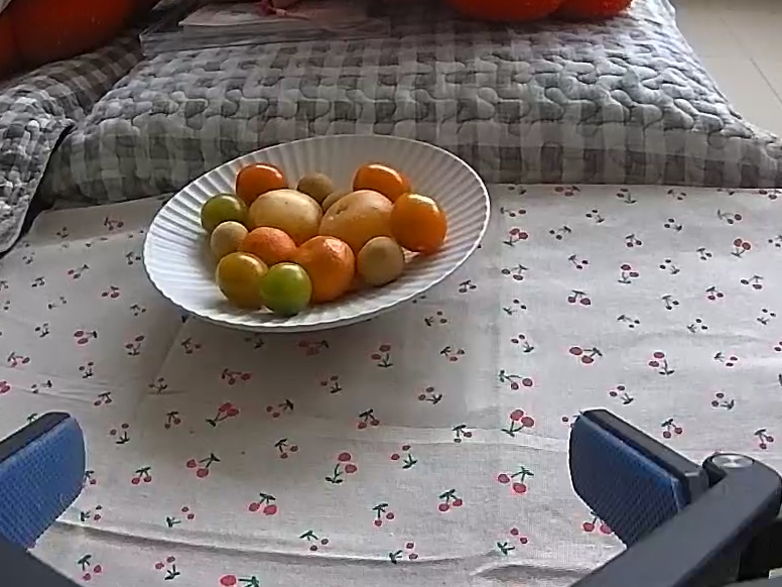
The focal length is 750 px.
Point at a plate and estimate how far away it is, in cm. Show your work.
Pixel: (178, 261)
Edges: (147, 270), (486, 197)
Size in pixels = sqrt((486 - 147)**2 + (270 - 197)**2) = 347 px
True size ~ 20.8 cm
Distance = focal length * true size / size in pixels = 750 * 20.8 / 347 = 45.0 cm
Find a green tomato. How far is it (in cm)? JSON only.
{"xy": [284, 288], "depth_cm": 39.5}
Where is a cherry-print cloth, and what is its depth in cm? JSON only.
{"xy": [385, 466], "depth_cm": 34.1}
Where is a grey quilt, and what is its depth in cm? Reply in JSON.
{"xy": [547, 102], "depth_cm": 52.3}
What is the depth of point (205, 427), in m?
0.380
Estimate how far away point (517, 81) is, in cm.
53.9
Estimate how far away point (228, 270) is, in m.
0.414
